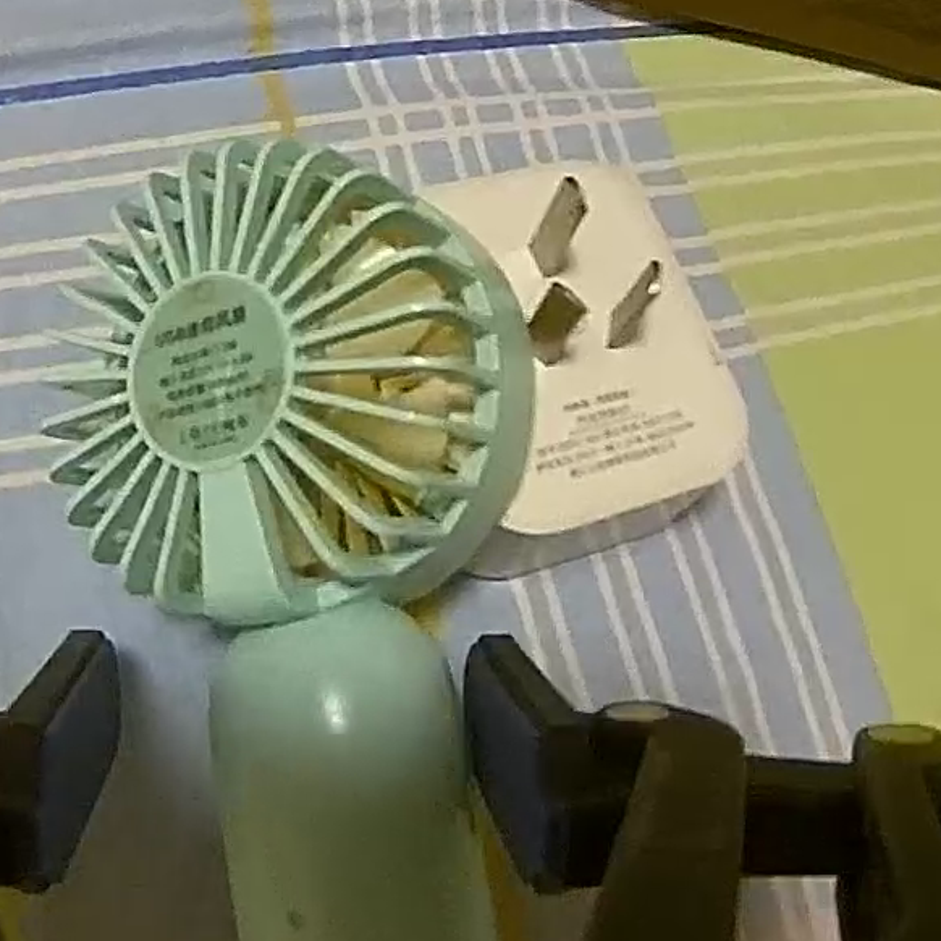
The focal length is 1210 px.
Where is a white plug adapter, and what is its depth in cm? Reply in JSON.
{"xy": [608, 438], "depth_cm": 17.2}
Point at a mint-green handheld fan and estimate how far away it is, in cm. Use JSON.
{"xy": [295, 403], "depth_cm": 14.7}
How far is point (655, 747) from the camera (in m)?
0.097
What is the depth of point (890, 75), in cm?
24.8
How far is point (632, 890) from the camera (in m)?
0.074
